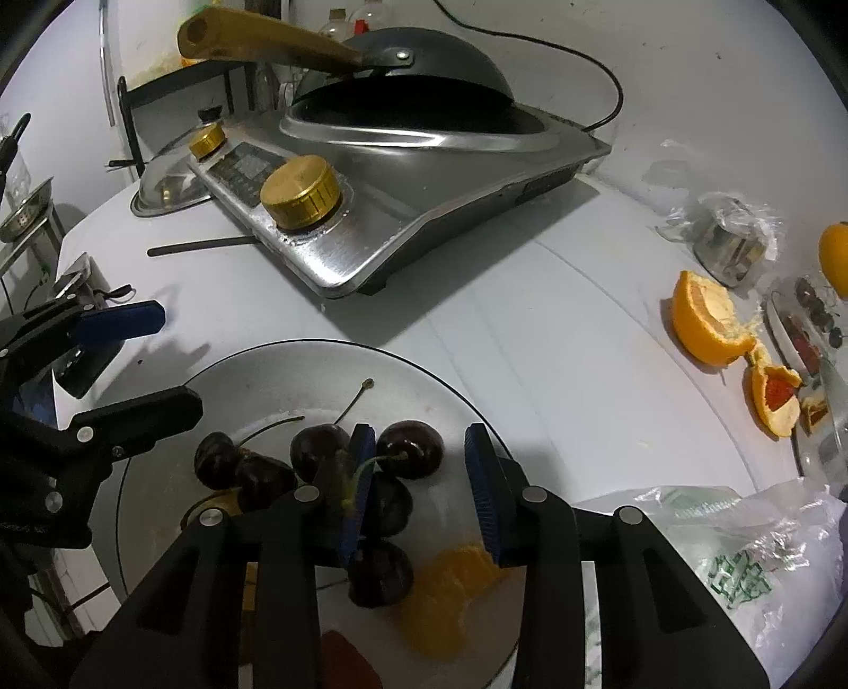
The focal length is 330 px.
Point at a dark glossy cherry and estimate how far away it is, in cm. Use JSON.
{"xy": [413, 445], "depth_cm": 10.9}
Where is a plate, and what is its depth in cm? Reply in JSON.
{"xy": [260, 386], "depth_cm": 14.9}
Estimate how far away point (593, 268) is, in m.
0.259
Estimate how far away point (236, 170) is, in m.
0.202
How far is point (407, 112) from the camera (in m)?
0.219
